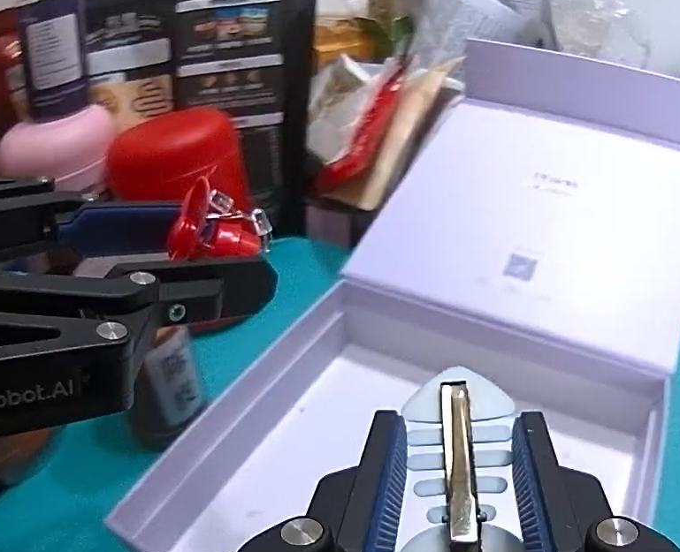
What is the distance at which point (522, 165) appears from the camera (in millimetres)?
391

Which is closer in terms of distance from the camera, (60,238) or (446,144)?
(60,238)

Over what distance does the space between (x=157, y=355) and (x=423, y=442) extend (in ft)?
0.661

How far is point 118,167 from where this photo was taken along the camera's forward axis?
1.156 feet

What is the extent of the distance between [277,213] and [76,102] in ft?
0.666

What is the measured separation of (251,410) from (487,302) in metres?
0.155

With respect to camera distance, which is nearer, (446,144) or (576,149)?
(576,149)

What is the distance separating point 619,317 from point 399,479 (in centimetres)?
24.6

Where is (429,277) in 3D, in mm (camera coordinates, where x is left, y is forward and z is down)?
(-57, 345, 1)

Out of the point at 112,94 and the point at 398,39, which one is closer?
the point at 112,94

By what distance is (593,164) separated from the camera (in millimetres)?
375

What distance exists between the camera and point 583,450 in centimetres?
29.2

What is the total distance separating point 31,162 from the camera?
0.352 m

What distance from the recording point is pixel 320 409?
0.341 meters

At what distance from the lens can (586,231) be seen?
0.337 m

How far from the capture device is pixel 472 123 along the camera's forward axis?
1.428 ft

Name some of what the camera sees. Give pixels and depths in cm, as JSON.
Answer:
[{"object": "red propeller", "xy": [197, 225], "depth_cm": 17.0}, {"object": "pale blue fish-bone hair clip", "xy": [458, 468], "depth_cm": 10.9}, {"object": "box", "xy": [259, 380], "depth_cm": 30.8}]

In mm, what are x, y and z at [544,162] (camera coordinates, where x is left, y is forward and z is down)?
(-153, 387, -87)
